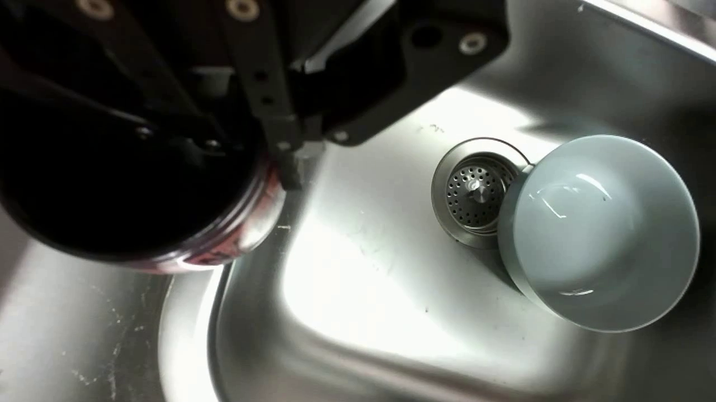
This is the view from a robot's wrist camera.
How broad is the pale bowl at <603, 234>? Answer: About 178 mm.
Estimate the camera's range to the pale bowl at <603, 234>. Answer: About 434 mm.
